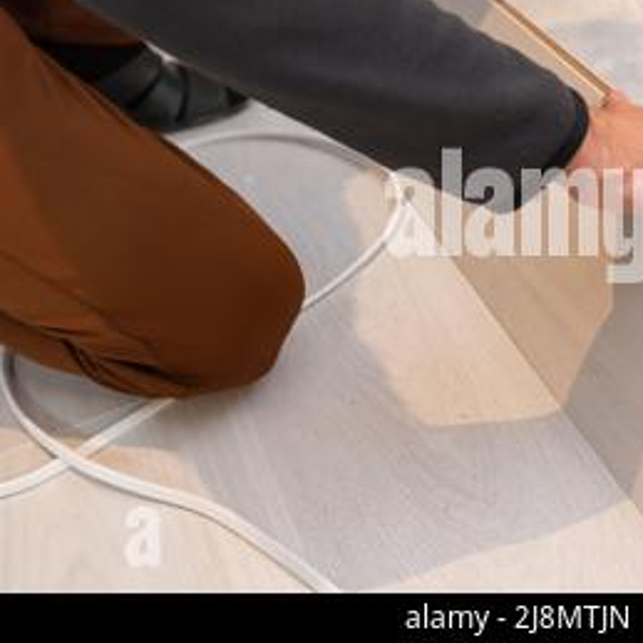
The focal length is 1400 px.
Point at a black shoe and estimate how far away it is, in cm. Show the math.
Position in the image: (150, 85)
Opposite edges: (40, 45), (234, 112)
Size in pixels = √((234 − 40)² + (112 − 45)²) = 205 px
Real size ≈ 20.0 cm
Distance from the camera = focal length × real size ÷ size in pixels = 1400 × 20.0 ÷ 205 = 136.6 cm
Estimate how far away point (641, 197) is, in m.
0.880
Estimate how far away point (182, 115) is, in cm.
139.0
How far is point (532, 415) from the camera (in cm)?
111.0
